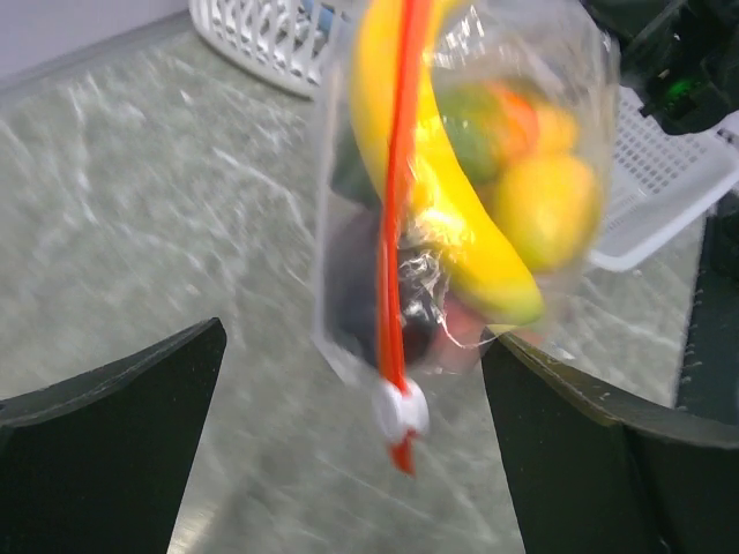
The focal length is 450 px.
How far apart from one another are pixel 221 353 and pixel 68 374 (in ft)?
0.814

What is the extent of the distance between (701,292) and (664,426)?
0.599 meters

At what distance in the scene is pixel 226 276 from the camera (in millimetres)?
399

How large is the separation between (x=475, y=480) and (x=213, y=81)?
20.04 inches

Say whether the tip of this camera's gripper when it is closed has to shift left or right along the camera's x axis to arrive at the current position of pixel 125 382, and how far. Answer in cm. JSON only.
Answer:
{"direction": "left", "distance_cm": 4.4}

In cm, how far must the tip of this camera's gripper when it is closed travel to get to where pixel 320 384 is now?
23.1

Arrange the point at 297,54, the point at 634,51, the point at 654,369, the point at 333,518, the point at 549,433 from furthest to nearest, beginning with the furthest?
the point at 297,54
the point at 654,369
the point at 333,518
the point at 634,51
the point at 549,433

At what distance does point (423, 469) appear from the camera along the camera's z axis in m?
0.353

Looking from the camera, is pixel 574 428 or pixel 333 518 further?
pixel 333 518

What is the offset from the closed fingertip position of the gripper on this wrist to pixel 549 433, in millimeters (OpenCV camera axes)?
(44, 14, -56)

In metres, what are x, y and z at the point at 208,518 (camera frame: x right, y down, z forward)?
(-0.106, 0.159, 0.299)

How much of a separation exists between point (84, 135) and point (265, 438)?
0.347 m

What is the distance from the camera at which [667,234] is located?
0.420 meters

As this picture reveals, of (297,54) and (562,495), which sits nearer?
(562,495)

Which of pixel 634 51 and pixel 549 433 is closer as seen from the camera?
pixel 549 433

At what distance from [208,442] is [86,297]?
0.506 feet

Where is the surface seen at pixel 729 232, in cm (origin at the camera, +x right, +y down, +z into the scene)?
(49.7, -6.5, 61.4)

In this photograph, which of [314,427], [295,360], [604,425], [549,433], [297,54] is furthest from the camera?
[297,54]

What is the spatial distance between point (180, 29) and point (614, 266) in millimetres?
576

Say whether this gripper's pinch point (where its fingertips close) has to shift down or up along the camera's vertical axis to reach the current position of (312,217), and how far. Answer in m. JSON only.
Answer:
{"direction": "up", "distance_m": 0.081}

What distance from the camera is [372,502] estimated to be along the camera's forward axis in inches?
12.99

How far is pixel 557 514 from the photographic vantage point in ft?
0.294

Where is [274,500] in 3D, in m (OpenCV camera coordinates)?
(-0.066, 0.155, 0.315)

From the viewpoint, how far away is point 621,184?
2.054 feet

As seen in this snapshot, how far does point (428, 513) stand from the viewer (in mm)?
336

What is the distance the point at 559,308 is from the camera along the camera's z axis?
0.478m

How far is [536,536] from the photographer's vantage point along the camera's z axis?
100 millimetres
